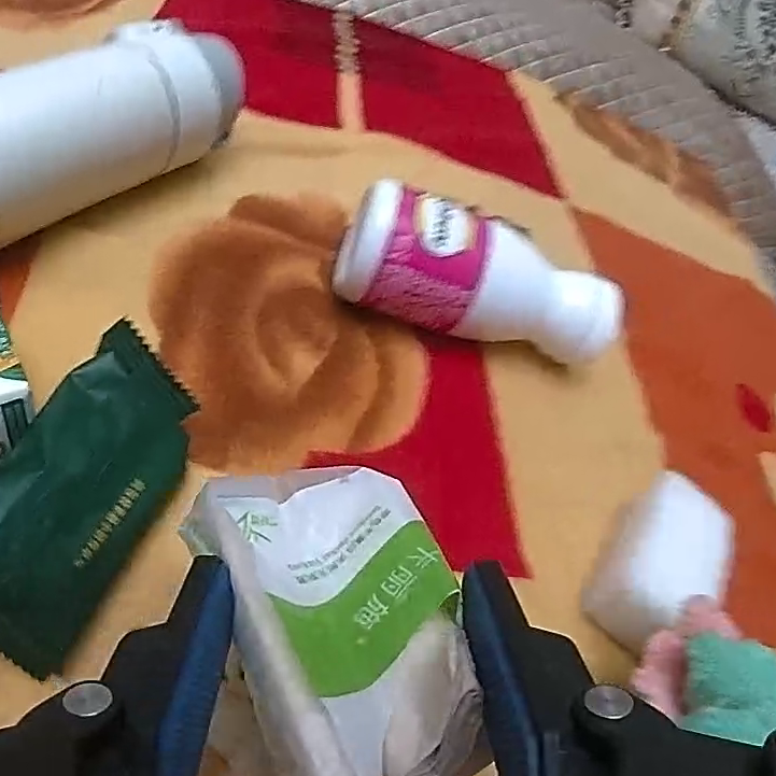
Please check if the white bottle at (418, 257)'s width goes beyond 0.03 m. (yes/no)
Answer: yes
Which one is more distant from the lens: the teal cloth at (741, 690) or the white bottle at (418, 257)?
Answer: the white bottle
